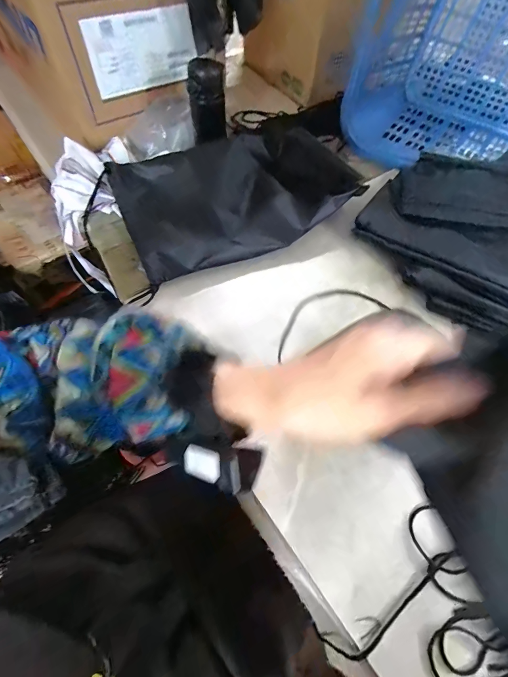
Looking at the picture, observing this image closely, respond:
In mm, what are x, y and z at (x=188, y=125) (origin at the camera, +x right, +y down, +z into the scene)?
(-127, -411, 615)

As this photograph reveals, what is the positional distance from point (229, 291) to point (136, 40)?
0.420m

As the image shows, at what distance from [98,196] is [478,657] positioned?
767 mm

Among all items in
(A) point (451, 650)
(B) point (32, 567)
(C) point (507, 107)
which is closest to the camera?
(A) point (451, 650)

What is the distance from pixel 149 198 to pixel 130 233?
0.077m

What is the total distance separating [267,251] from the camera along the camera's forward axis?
0.515 meters

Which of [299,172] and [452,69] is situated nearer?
[299,172]

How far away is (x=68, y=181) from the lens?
55.6 centimetres

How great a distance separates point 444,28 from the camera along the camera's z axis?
0.687 meters

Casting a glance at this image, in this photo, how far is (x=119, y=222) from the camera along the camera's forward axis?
558 mm

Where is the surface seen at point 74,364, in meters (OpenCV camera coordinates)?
(-0.133, 0.019, 0.235)

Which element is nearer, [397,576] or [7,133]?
[397,576]

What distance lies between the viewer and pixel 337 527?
346 millimetres

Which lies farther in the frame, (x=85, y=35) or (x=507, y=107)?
(x=507, y=107)

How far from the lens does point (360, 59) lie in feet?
2.018

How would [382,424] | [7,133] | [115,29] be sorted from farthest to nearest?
[7,133] > [115,29] > [382,424]

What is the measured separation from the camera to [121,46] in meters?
0.496

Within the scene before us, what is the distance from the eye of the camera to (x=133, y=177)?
55.3 cm

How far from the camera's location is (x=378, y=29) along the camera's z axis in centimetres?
58.2

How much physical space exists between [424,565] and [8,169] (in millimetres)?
1314

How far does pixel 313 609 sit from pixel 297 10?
1089 millimetres

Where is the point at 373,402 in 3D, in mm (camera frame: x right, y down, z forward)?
(62, 33, 164)

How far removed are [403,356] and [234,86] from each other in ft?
2.896
